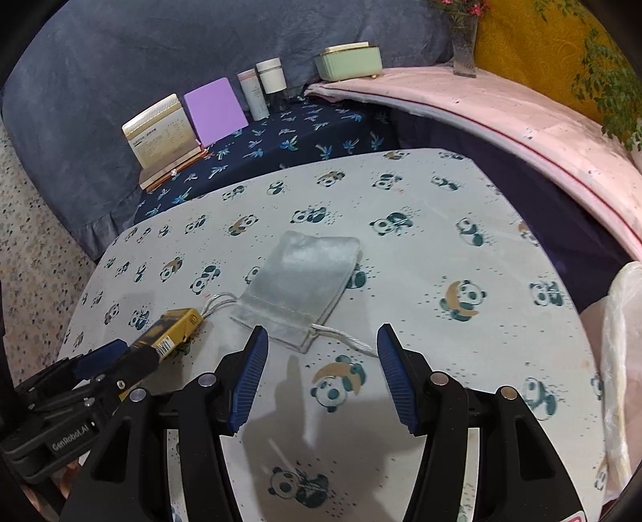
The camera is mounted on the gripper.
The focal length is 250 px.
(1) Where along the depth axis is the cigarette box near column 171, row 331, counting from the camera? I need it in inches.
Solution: 6.1 inches
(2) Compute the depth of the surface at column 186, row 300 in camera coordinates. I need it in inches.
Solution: 8.5 inches
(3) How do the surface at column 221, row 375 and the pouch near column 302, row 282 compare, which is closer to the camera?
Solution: The surface at column 221, row 375
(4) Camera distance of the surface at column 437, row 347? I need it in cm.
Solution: 13.9 centimeters
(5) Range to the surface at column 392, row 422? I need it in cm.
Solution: 11.8 centimeters
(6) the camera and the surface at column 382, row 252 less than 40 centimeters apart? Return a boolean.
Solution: True
